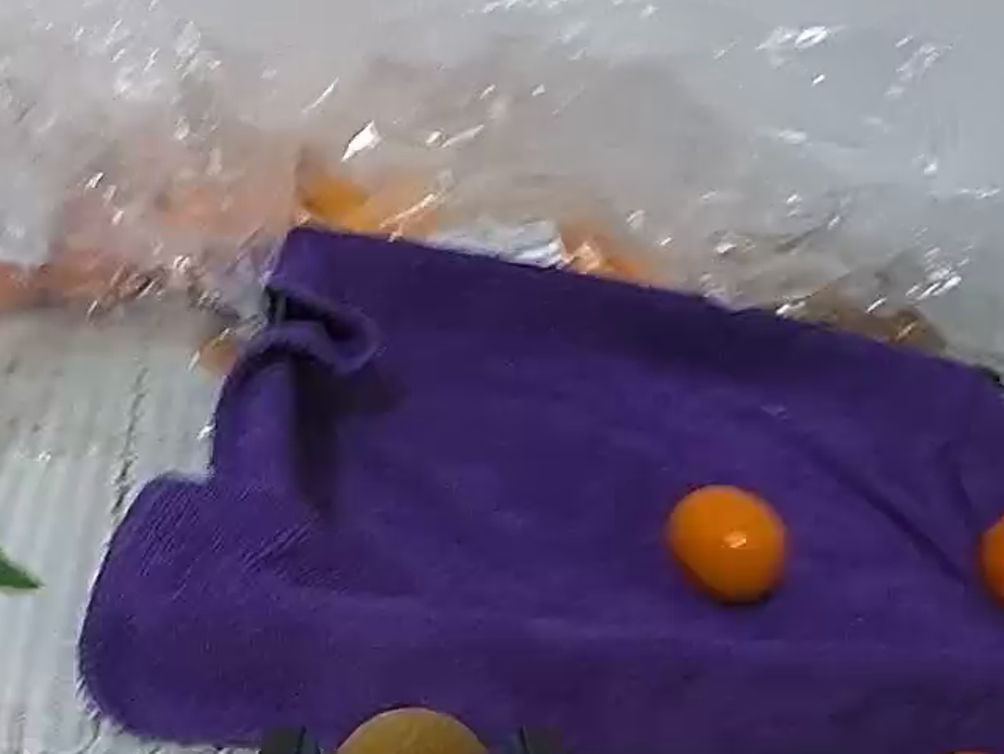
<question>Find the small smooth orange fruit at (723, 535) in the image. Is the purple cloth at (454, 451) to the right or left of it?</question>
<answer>Left</answer>
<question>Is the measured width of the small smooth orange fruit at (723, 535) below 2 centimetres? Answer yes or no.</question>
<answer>No</answer>
